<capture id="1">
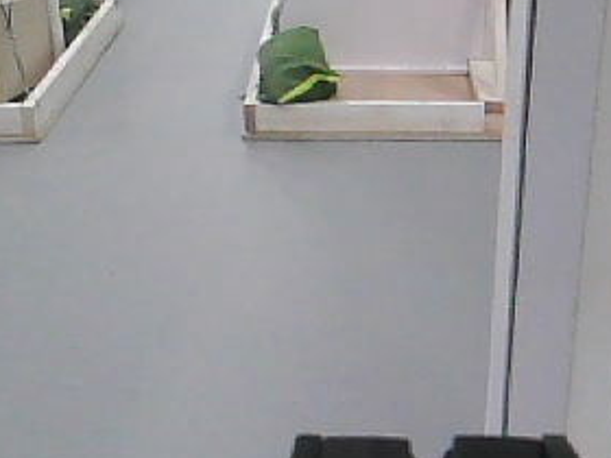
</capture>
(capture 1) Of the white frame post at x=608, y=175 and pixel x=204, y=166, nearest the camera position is the white frame post at x=608, y=175.
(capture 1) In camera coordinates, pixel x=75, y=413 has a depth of 1.73 meters.
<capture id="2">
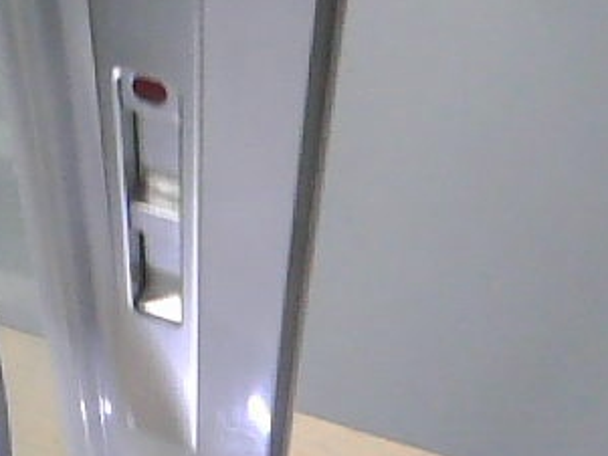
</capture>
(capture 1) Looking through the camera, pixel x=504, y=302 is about 0.54 meters away.
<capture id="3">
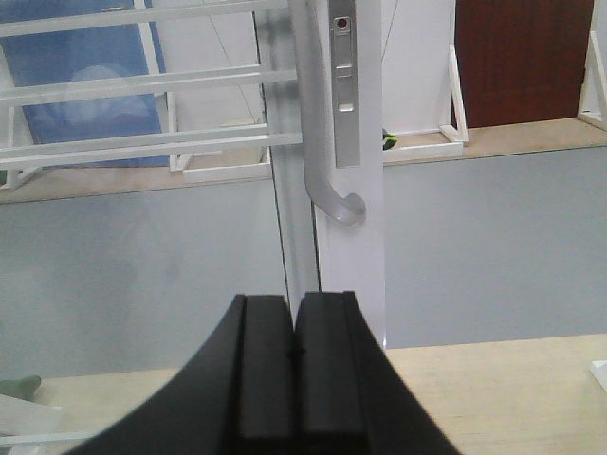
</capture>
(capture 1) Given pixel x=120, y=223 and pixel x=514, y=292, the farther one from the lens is pixel x=120, y=223.
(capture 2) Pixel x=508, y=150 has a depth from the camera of 1.80 meters.
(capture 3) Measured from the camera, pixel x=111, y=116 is 0.50 meters away.
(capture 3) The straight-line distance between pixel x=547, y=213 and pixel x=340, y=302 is 2.20 meters.
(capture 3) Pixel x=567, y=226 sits 1.92 meters from the camera.
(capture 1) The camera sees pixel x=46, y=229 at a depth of 2.32 meters.
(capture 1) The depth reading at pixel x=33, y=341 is 1.92 meters.
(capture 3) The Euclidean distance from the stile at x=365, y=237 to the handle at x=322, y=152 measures 0.13 meters.
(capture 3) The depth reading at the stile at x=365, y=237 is 0.55 meters.
